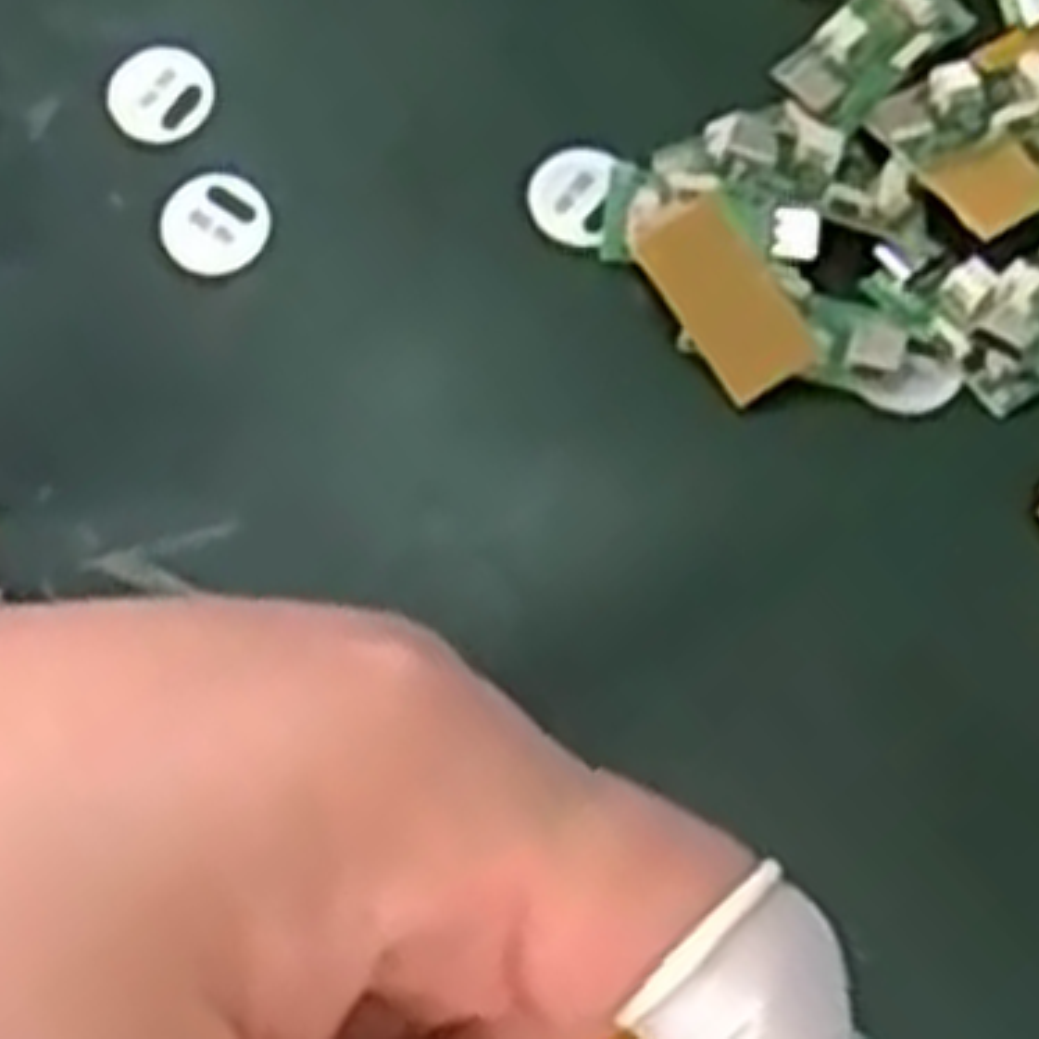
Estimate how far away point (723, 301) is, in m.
0.324
